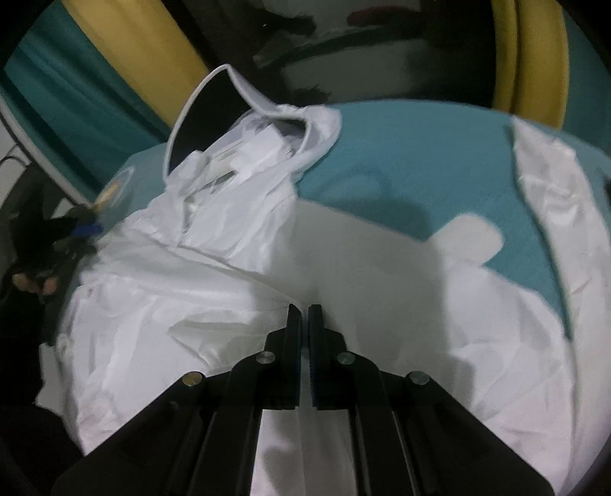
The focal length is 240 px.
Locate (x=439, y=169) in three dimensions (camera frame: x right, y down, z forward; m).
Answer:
(0.094, -0.057, 0.135)

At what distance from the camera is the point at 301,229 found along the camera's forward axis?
0.479 ft

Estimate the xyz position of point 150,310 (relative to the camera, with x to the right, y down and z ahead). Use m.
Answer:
(-0.124, 0.047, 0.155)

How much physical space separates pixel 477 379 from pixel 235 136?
32.7cm

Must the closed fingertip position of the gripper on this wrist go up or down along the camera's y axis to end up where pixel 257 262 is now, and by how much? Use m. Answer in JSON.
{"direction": "up", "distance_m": 0.030}

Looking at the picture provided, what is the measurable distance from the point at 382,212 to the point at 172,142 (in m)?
0.286

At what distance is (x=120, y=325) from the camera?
15.9 centimetres

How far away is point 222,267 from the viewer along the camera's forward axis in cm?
14.7

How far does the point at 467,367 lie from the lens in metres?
0.076

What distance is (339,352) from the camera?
3.18 inches

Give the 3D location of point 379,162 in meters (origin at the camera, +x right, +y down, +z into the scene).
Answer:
(0.056, -0.067, 0.159)

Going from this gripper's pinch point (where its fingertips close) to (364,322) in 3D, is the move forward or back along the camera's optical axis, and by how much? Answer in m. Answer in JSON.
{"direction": "back", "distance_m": 0.026}

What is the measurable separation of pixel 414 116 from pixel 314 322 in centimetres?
20.3

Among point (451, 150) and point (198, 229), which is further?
point (198, 229)

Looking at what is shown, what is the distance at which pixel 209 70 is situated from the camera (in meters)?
0.335

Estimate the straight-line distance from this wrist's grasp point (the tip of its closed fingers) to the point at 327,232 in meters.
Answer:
0.051

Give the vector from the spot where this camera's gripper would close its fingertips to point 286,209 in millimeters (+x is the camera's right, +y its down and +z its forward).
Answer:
(-14, -66, 30)

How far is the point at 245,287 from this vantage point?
0.129m

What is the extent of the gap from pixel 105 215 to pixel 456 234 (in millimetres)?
553

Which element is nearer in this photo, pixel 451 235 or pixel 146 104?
pixel 451 235

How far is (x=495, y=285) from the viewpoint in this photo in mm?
85

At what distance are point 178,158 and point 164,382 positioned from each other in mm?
285

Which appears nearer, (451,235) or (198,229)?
(451,235)

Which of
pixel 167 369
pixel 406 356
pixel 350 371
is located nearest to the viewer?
pixel 350 371

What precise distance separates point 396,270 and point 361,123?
0.157 metres

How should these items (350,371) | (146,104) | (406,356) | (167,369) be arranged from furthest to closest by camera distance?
(146,104)
(167,369)
(406,356)
(350,371)

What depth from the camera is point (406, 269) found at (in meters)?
0.109
